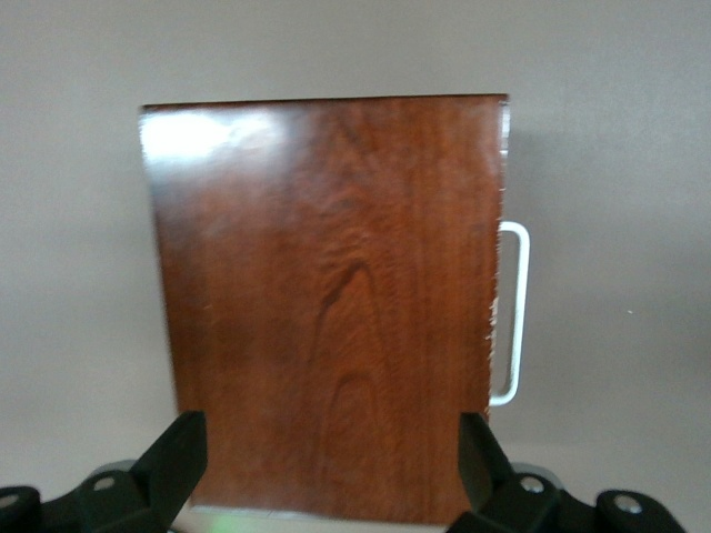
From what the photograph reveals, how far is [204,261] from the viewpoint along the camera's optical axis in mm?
329

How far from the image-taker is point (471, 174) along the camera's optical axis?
0.964ft

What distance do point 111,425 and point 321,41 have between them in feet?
1.976

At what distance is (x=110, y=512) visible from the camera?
0.301 feet

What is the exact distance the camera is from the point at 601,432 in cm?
55.1

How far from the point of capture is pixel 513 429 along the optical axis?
56.3cm

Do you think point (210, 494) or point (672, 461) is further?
point (672, 461)

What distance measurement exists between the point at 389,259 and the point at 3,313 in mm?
604

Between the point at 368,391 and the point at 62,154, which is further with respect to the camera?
the point at 62,154

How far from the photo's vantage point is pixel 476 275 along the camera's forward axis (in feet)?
1.014

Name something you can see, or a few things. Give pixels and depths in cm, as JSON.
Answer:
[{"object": "handle", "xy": [520, 312], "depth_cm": 52.8}, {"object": "box", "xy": [333, 300], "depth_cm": 32.5}]

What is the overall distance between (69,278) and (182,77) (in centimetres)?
31.2

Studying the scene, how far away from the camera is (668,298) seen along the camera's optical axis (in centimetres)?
50.5

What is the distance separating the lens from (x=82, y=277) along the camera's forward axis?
0.579 m

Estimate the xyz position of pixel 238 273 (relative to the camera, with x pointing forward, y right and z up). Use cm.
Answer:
(32.8, -9.2, -0.2)

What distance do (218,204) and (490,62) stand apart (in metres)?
0.340

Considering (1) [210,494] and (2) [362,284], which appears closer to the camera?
(2) [362,284]

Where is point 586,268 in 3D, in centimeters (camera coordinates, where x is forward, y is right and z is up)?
(50.8, 26.9, 0.4)
